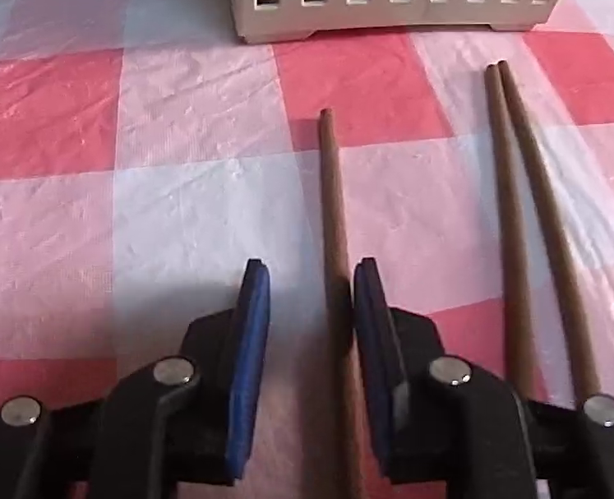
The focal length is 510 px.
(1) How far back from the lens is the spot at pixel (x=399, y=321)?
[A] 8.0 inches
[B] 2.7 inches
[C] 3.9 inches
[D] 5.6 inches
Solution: [C]
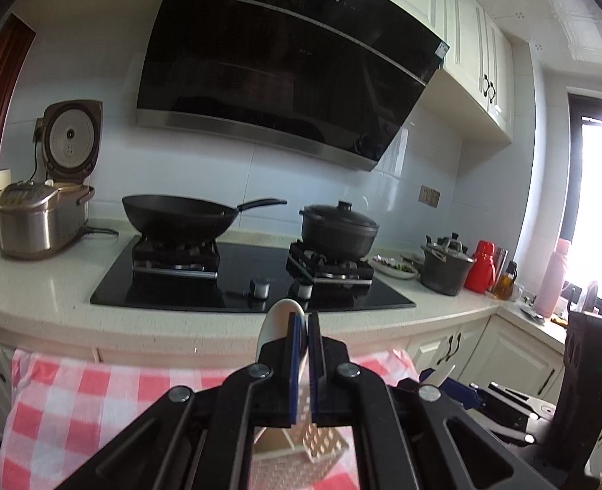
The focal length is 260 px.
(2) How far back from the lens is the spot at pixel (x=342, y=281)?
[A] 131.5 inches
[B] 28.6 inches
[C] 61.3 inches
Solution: [B]
